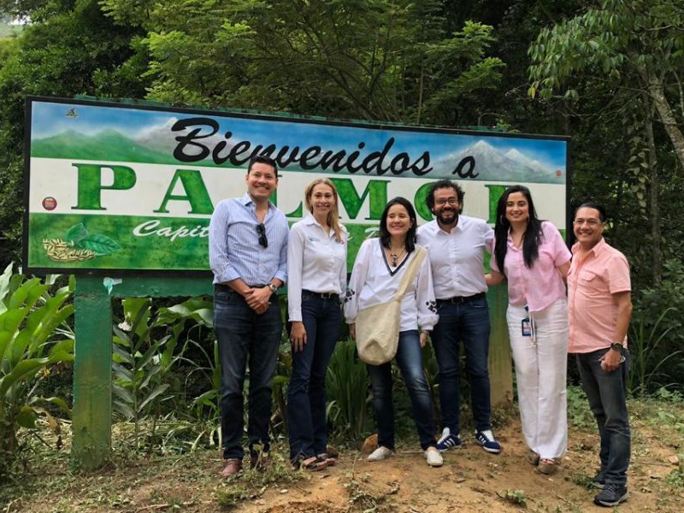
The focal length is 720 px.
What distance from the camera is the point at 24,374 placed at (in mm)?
4156

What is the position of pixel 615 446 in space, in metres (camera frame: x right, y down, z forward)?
(1.39, 0.97, 3.55)

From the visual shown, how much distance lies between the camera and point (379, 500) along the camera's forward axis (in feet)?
11.4

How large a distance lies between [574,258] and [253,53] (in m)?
3.52

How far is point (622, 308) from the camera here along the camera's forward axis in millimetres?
3432

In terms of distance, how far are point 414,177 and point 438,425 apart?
1.71 metres

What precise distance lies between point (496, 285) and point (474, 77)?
230 cm

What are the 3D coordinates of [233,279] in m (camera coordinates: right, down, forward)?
(-0.54, 0.11, 3.66)

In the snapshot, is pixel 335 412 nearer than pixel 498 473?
No

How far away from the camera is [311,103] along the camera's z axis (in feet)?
23.7

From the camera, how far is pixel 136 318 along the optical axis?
4.84 m

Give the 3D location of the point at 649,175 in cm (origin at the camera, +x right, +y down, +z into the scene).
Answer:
(313, -82, 710)

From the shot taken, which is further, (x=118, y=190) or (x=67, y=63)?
(x=67, y=63)

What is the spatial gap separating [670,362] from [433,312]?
3828mm

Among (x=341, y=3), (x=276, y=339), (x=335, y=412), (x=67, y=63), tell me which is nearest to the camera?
(x=276, y=339)

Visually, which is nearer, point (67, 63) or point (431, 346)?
point (431, 346)

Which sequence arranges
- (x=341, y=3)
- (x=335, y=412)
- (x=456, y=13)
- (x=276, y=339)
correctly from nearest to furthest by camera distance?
(x=276, y=339)
(x=335, y=412)
(x=341, y=3)
(x=456, y=13)

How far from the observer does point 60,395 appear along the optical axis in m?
7.86

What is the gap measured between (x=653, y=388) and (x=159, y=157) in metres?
4.93

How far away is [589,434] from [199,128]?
3247 mm

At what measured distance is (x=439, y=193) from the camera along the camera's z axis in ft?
13.4

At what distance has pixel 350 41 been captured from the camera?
622 centimetres

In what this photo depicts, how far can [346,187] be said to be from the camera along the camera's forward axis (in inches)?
187
